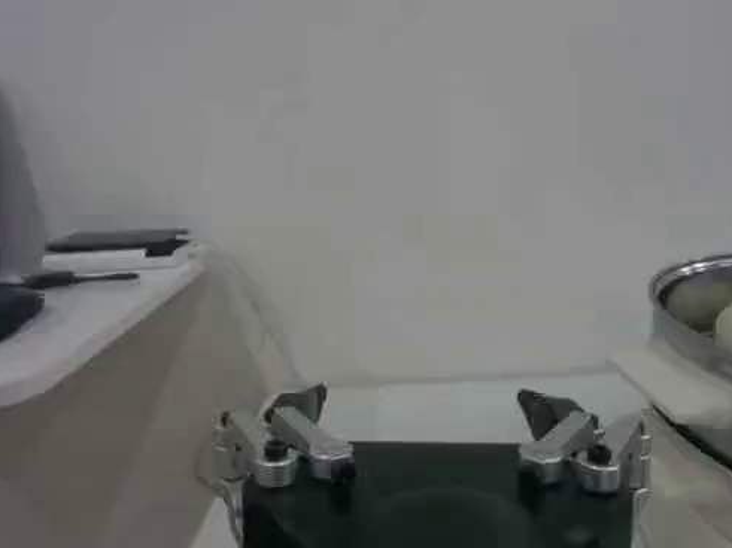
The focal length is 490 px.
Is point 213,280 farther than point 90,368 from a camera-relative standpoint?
No

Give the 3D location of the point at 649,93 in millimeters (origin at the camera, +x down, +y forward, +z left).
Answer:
(-219, 570, -343)

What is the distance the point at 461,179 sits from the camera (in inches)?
24.68

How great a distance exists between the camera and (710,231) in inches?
23.79

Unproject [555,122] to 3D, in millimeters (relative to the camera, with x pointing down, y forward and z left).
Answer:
(-188, 594, -235)

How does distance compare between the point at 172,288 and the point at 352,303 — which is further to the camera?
the point at 352,303

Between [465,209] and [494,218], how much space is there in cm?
3.9

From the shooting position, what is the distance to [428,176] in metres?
0.631

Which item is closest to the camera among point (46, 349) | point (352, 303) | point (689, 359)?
point (689, 359)

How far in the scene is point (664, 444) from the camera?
1.064ft

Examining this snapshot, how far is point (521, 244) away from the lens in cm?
64.0

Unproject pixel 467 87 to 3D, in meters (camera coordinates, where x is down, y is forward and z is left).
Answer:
(-0.229, 0.595, -0.125)

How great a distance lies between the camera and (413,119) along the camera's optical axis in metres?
0.614

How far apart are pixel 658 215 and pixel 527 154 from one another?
189mm

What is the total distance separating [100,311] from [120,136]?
0.291m

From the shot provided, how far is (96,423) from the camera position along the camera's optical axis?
797 millimetres

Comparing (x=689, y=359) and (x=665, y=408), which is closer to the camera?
(x=665, y=408)

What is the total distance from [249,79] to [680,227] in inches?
22.91

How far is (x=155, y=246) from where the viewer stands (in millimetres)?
621

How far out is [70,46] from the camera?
640 mm

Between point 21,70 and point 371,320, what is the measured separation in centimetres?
55.4

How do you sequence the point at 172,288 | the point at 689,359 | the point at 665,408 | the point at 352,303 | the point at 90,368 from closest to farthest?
the point at 665,408, the point at 689,359, the point at 172,288, the point at 352,303, the point at 90,368

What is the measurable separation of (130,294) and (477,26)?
494 mm
